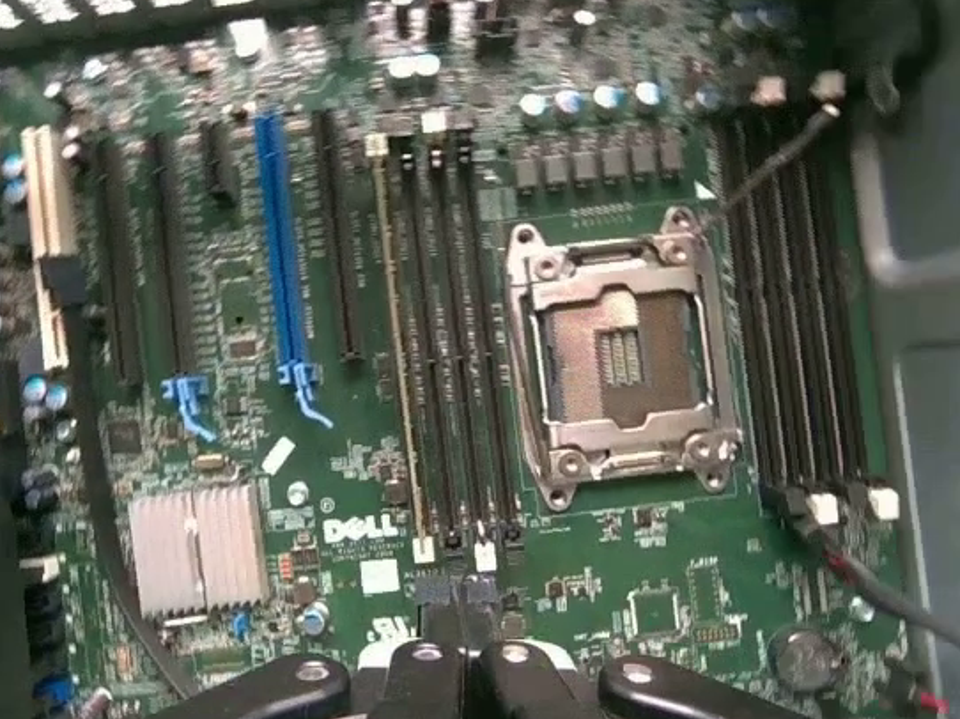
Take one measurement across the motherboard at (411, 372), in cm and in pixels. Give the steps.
Actual span ~ 30.4 cm
Edge pixels: (25, 414), (868, 323)
Span in the image = sqrt((868 - 25)**2 + (414 - 323)**2) = 848 px
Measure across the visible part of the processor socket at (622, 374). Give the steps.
Actual span ~ 8.3 cm
Edge pixels: (606, 241), (635, 475)
Span in the image = sqrt((635 - 606)**2 + (475 - 241)**2) = 236 px
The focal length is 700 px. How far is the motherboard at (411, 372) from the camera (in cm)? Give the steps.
Depth = focal length * actual span / span in the image = 700 * 30.4 / 848 = 25.1 cm
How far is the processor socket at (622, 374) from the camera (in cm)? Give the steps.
Depth = focal length * actual span / span in the image = 700 * 8.3 / 236 = 24.6 cm
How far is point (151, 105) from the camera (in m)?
0.259
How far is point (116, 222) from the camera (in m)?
0.253
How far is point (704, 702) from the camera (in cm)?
9.3
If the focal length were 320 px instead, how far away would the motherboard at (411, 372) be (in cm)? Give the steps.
Depth = focal length * actual span / span in the image = 320 * 30.4 / 848 = 11.5 cm
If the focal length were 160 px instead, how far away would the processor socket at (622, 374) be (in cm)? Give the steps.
Depth = focal length * actual span / span in the image = 160 * 8.3 / 236 = 5.6 cm
